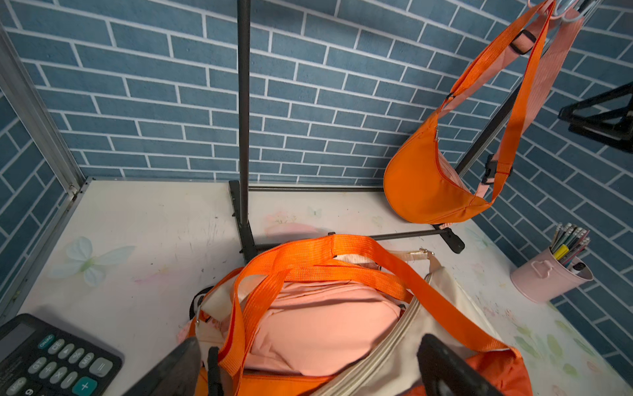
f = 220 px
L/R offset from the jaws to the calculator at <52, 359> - 331 millimetres left
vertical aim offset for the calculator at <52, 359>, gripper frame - 197 millimetres down
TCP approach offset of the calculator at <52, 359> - 111 millimetres
